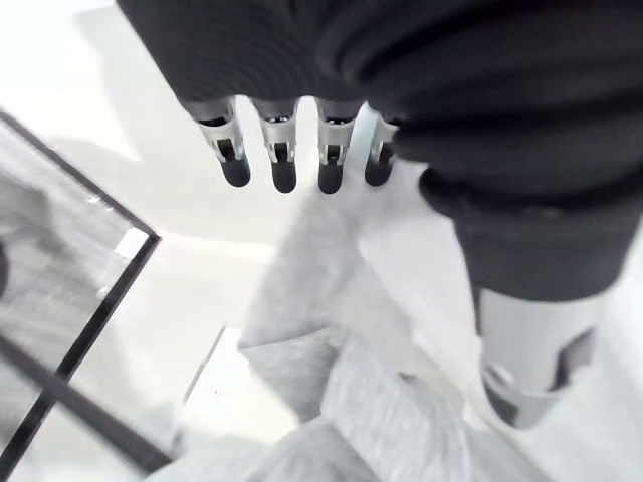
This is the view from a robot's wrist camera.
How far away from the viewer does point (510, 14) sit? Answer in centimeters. 4.1 cm
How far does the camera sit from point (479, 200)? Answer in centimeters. 6.0 cm
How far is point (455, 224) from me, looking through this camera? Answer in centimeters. 7.0 cm
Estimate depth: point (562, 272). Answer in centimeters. 6.2 cm
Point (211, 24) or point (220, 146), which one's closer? point (211, 24)
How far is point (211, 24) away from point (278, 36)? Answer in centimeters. 1.4 cm
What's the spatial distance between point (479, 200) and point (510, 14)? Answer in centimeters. 2.9 cm
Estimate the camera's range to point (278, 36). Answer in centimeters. 6.3 cm
